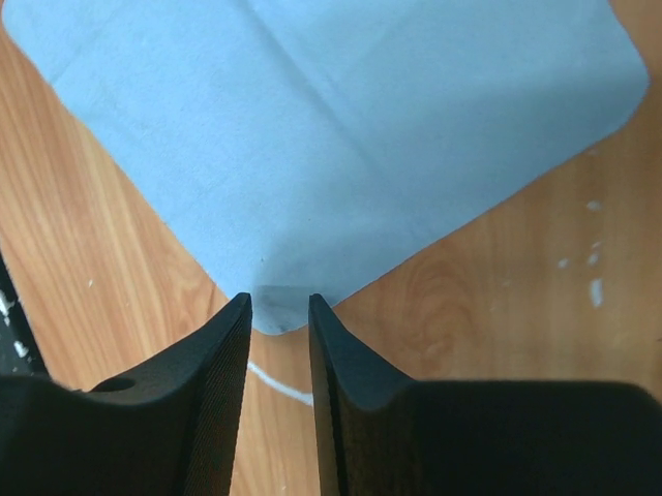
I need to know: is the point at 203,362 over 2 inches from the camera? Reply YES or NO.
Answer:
YES
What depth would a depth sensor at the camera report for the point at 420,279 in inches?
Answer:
I'd say 5.6 inches.
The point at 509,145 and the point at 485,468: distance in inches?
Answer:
It's about 4.3 inches.
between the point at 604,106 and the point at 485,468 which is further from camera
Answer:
The point at 604,106, it's more distant.
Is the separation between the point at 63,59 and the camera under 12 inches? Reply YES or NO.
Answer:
YES
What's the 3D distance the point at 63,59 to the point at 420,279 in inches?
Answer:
Estimated: 5.3 inches.
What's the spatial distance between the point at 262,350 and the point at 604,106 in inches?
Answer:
Just about 5.1 inches.
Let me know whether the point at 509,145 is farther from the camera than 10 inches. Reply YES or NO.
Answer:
NO
